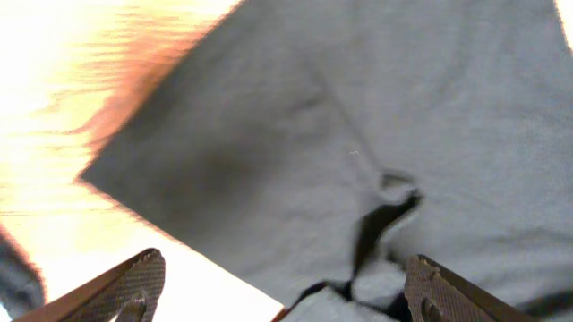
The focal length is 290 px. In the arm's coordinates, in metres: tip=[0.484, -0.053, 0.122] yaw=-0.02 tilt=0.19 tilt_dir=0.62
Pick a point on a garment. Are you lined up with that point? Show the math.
Garment: pixel (426, 81)
Where the gripper would land: (259, 149)
Offset right in the image ≈ 0.124 m
Offset up in the image ≈ 0.048 m
Image right, in the arm's axes = (cos(yaw), sin(yaw)) = (cos(-0.02), sin(-0.02)) = (1.000, -0.020)
Image up, in the arm's axes = (-sin(yaw), cos(yaw)) = (0.020, 1.000)
Move = offset right × image right + offset up × image up = 0.124 × (1.000, -0.020) + 0.048 × (0.020, 1.000) = (0.125, 0.046) m
New position = tip + move = (0.484, -0.053) + (0.125, 0.046) = (0.609, -0.007) m
Length of the move = √(0.125² + 0.046²) = 0.133 m
Lined up (within 0.02 m)? 0.133 ≥ 0.02, so no
